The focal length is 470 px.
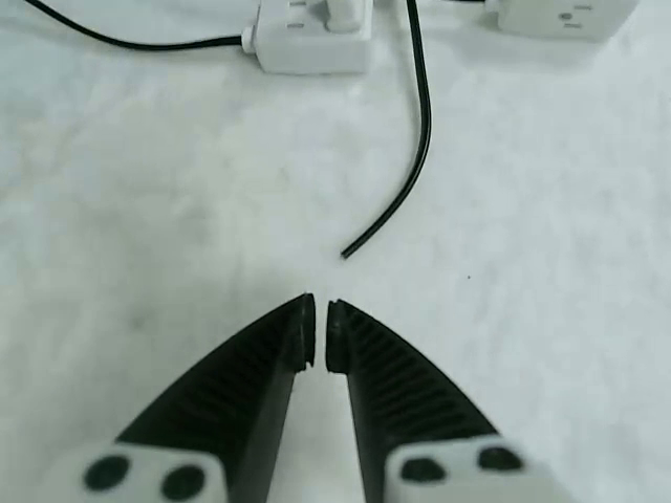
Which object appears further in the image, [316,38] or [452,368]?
[316,38]

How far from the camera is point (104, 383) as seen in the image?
0.530 feet

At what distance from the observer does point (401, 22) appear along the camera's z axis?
21.3 centimetres

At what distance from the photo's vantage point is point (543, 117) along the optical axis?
0.623 feet

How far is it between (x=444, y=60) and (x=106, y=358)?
0.177 m

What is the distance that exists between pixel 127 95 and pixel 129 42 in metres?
0.029

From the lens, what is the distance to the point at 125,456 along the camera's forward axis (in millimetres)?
75

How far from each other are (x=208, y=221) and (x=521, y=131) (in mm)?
127

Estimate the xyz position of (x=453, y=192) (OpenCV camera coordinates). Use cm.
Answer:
(4.7, -2.0, 18.0)

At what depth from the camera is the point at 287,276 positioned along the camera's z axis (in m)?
0.171

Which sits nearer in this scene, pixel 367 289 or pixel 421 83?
pixel 367 289

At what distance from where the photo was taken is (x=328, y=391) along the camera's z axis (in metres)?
0.154

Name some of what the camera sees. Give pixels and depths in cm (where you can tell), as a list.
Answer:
- cord [427, 116]
- socket [309, 43]: 19.3 cm

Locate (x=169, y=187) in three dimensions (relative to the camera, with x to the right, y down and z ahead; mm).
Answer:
(-64, -23, 190)

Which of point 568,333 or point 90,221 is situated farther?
point 90,221

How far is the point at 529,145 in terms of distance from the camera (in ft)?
0.610

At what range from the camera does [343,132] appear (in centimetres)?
19.4

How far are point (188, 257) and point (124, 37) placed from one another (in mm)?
119
